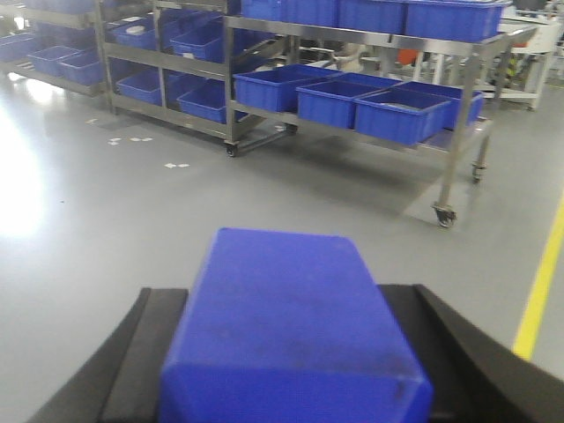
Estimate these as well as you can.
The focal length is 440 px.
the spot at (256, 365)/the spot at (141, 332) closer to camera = spot at (256, 365)
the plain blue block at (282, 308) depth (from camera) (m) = 0.09
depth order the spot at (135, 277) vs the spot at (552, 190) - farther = spot at (552, 190)
